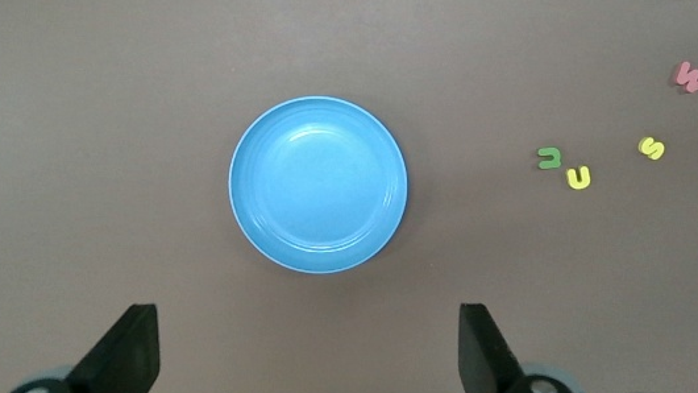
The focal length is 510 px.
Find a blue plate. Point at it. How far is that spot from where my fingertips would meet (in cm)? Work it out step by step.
Where the fingertips would meet: at (310, 315), depth ≈ 16.4 cm
Blue plate: at (319, 182), depth ≈ 58.1 cm
Ahead = object depth - fingertip depth = 58.1 - 16.4 = 41.7 cm
Right of the fingertips ≈ -1.6 cm
Down from the fingertips ≈ 0.7 cm
Distance = √(ahead² + right² + down²) = √(41.7² + (-1.6)² + 0.7²) = 41.7 cm
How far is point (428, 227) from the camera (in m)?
0.582
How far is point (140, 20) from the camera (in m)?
0.584
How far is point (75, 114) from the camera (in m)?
0.594
